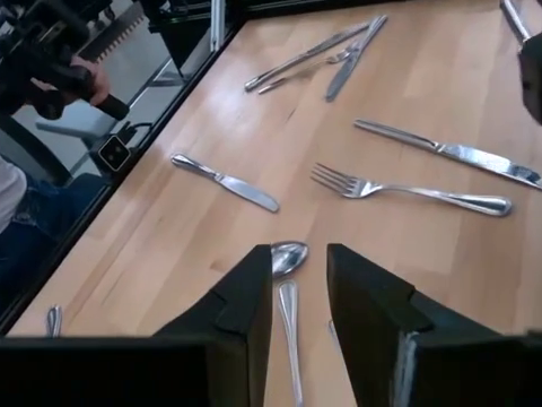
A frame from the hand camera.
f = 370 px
What distance separates pixel (85, 121) from the camera? A rough figure will do.
Answer:
855 mm
Which is closer: pixel (306, 176), the spoon at (289, 262)?
Answer:
the spoon at (289, 262)
Identify whichever of pixel (169, 19) and pixel (277, 115) lies farther from the camera.
Answer:
pixel (169, 19)
camera to pixel (250, 131) distance pls
A rough figure will do.
Answer:
543 mm
How far is pixel (184, 205) from me, looking through this camera? A rough figure will do.
Answer:
487 mm
